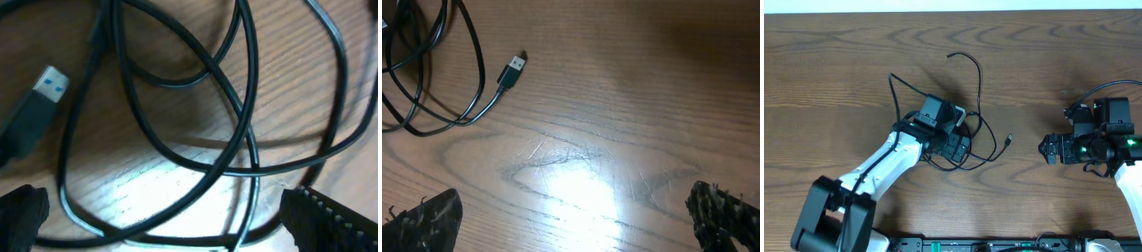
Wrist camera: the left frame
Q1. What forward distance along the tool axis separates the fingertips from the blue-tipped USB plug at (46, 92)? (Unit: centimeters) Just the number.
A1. 3.2

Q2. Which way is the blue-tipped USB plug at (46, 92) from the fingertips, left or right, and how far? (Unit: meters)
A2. left: 0.051

